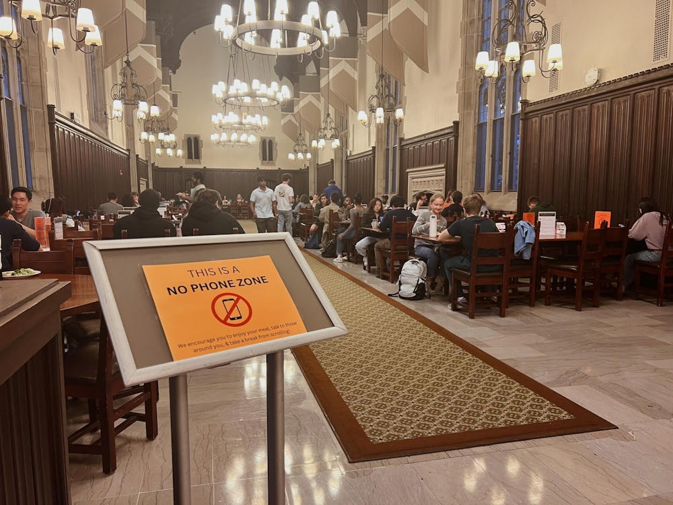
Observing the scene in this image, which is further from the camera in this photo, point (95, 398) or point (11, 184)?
point (11, 184)

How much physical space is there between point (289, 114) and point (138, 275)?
24422 millimetres

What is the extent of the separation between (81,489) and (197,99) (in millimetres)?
25533

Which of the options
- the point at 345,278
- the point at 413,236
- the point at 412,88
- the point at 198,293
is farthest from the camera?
the point at 412,88

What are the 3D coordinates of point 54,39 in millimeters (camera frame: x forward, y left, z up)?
(5277, 3055, 2305)

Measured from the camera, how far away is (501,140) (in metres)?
9.51

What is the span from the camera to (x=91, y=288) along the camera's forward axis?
2.61 meters

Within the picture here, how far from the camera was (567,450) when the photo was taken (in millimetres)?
2381

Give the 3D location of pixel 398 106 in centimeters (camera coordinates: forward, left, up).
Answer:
(1343, -171, 401)

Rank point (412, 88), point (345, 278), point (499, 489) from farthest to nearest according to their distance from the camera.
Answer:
point (412, 88)
point (345, 278)
point (499, 489)

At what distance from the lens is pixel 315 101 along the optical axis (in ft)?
65.5

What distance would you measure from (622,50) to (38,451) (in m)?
7.69

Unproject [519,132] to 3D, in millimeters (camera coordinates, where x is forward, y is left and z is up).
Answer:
(8898, -3334, 2192)

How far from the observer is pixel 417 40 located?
1166 centimetres

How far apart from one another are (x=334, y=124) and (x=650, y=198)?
15432mm

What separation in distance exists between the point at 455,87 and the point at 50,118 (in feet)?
26.3

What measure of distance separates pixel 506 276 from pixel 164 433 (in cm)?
351

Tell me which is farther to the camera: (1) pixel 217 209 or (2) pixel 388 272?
(2) pixel 388 272

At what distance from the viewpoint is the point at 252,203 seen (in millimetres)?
9914

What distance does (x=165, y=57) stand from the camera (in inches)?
880

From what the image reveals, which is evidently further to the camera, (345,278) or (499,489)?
(345,278)

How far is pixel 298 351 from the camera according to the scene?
12.5ft

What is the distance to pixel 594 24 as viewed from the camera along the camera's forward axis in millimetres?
6980
